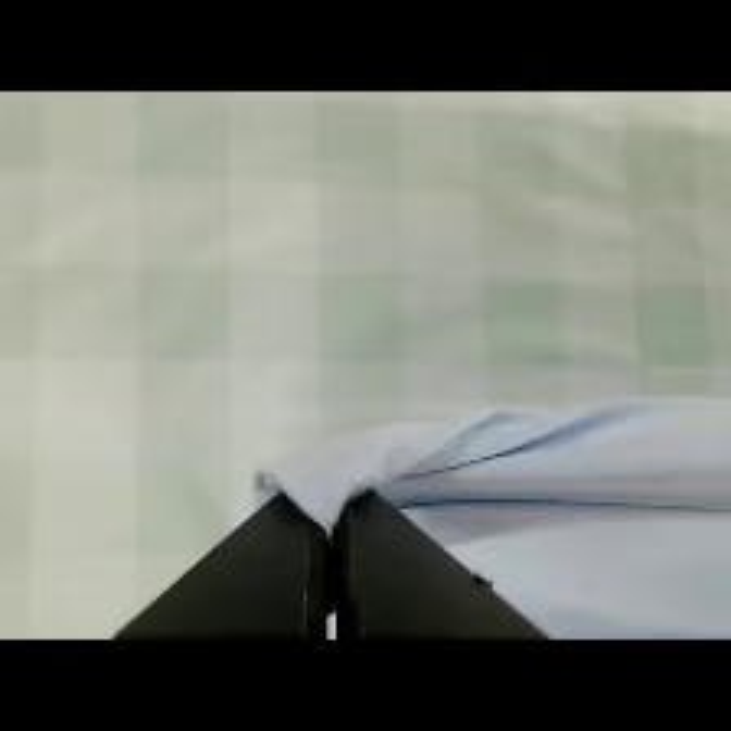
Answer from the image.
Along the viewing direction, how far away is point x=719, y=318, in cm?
38.2 centimeters.
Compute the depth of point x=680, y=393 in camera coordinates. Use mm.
372 millimeters.
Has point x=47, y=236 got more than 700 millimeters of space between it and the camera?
Nope.
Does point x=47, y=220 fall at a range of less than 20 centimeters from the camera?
Nope.
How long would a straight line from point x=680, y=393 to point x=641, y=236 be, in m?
0.078 meters.
